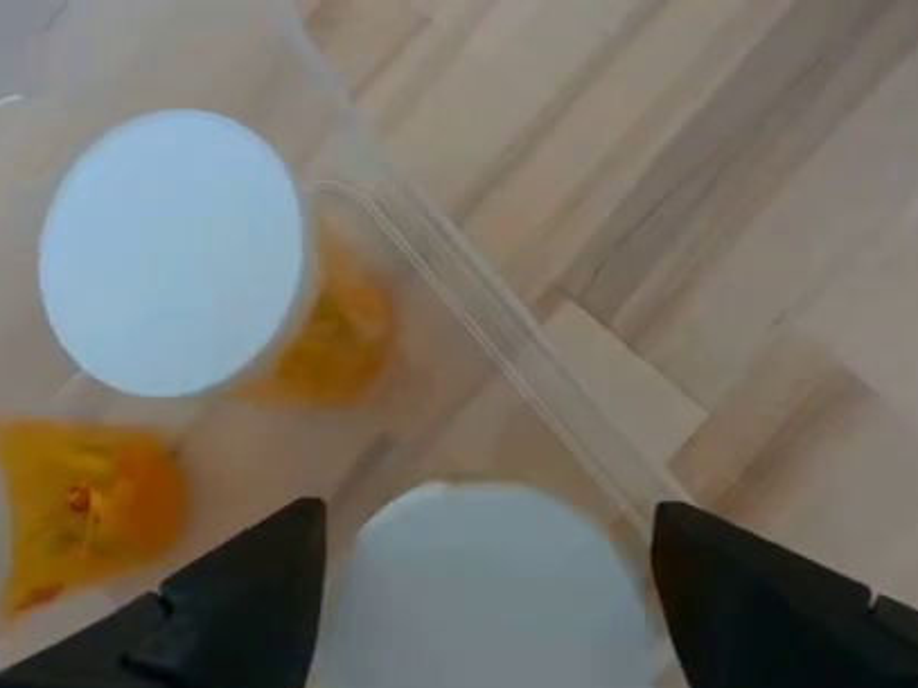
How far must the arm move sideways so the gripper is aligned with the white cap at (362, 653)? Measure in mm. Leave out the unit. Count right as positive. -19
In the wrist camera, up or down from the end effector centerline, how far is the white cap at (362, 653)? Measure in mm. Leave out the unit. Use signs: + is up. -4
